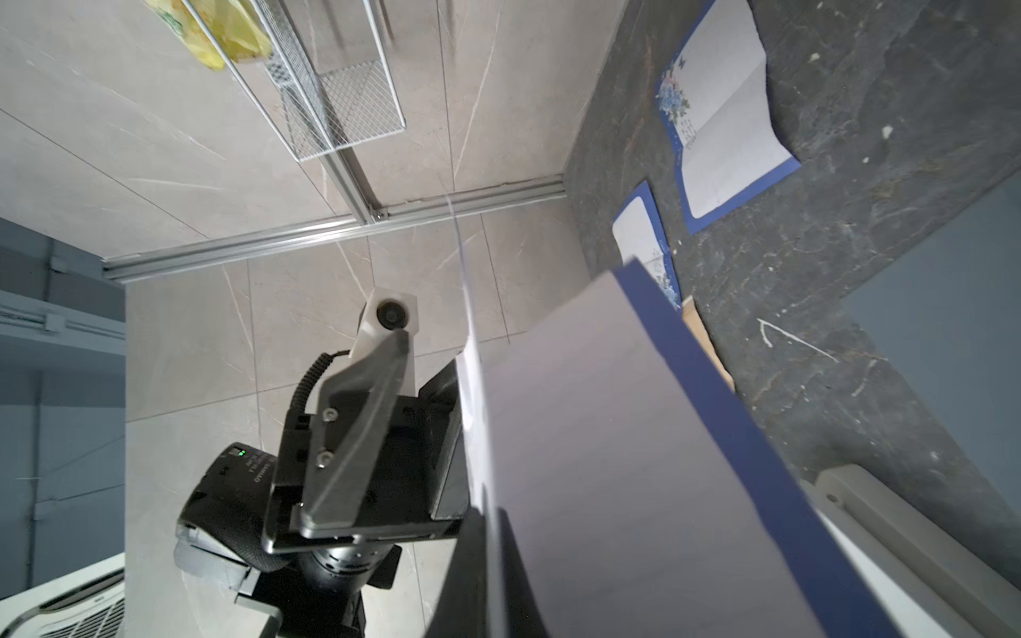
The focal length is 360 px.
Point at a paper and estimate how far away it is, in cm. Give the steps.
Location: (714, 107)
Opposite edges: (692, 31), (745, 202)
Span in pixels = sqrt((745 - 692)^2 + (202 - 31)^2) = 179 px
Actual span ≈ 16.0 cm
Distance = focal length * actual span / span in pixels = 360 * 16.0 / 179 = 32.2 cm
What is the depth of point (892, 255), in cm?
21.9
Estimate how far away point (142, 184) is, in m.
0.54
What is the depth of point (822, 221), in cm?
25.4
